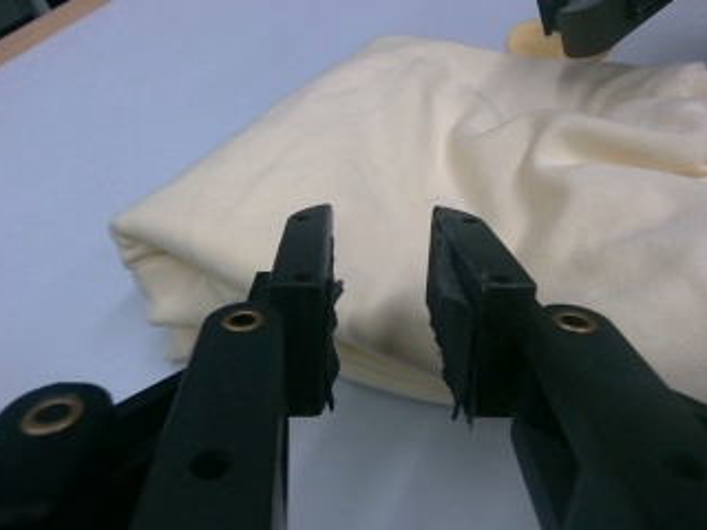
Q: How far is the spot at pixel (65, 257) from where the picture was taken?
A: 8.2in
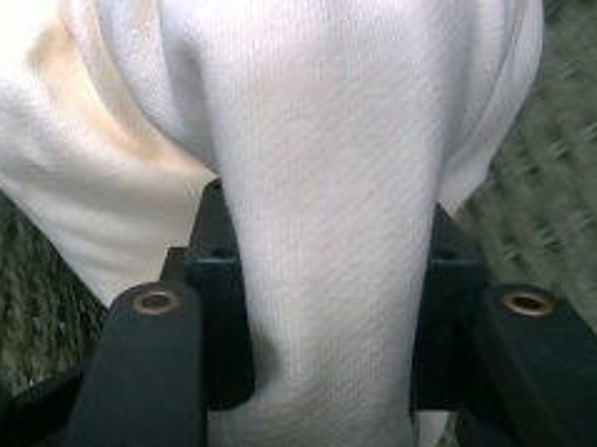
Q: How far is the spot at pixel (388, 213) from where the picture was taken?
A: 3.1in
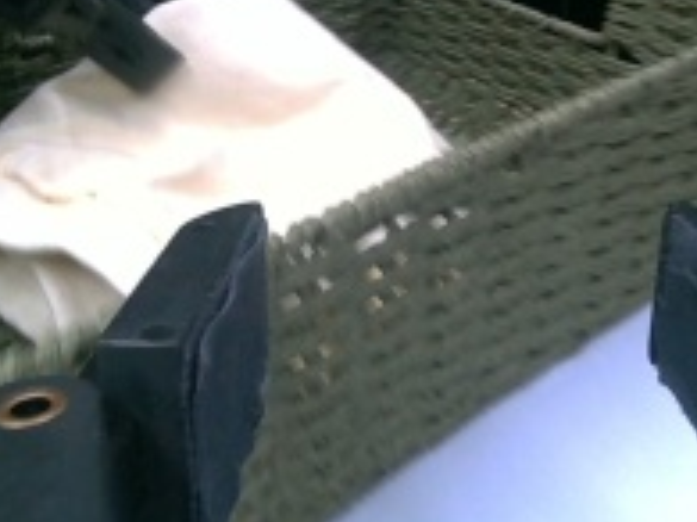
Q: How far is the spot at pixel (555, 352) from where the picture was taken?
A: 11.5in
